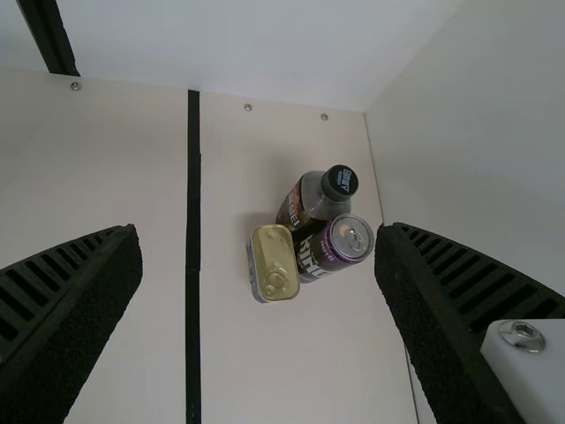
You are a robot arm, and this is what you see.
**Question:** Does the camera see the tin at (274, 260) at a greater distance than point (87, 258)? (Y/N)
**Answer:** Y

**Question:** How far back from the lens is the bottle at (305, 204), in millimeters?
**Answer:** The bottle at (305, 204) has a depth from the camera of 414 millimeters.

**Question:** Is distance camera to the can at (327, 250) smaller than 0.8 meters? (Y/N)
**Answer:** Y

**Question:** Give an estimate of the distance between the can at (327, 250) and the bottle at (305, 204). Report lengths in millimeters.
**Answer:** The estimated distance from the bottle at (305, 204) to the can at (327, 250) is 64 millimeters.

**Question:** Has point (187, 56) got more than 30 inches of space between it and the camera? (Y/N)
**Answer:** N

